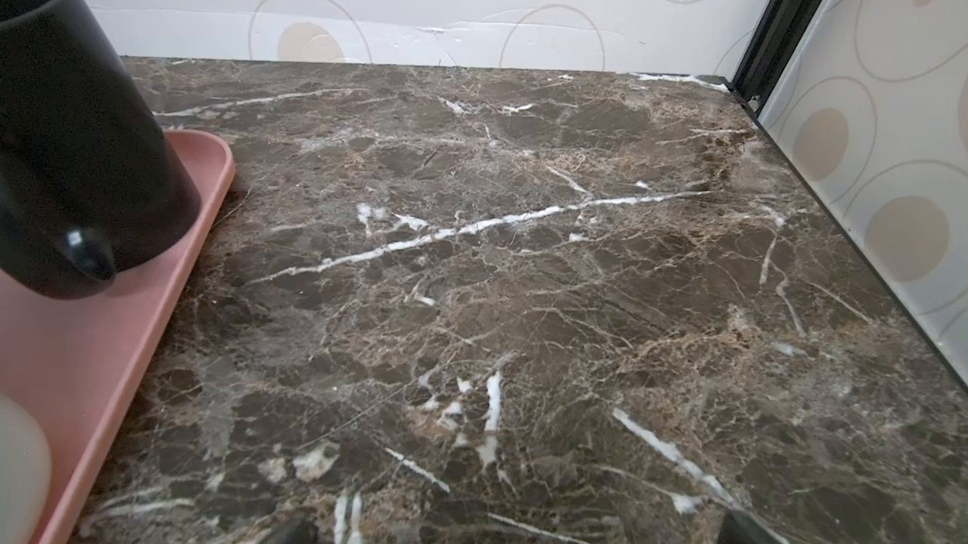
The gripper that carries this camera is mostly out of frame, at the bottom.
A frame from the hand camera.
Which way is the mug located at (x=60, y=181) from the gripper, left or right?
left

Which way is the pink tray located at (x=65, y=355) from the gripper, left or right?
left

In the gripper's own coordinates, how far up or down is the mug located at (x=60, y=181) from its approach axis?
up 54 mm

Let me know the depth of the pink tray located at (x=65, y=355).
about 172 mm

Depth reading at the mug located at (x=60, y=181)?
about 169 mm

